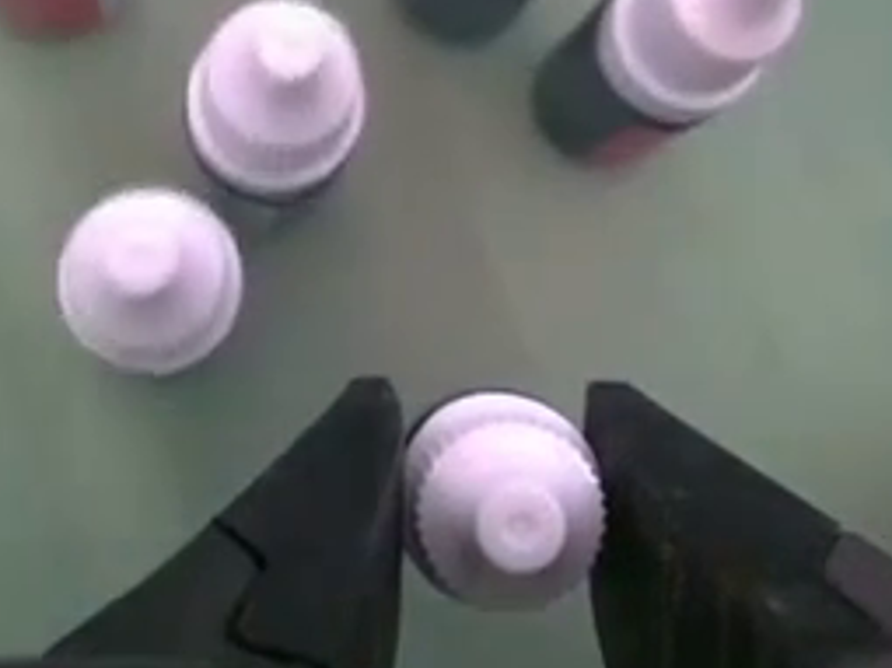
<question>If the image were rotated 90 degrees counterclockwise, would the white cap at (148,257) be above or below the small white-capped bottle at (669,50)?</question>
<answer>Below</answer>
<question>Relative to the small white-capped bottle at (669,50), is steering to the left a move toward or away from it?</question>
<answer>Away from</answer>
